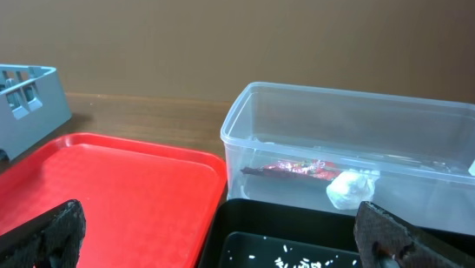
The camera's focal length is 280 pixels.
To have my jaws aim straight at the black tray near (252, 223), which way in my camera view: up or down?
down
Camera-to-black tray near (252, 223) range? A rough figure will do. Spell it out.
thirty-one centimetres
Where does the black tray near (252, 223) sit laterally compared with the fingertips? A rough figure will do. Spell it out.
three centimetres right
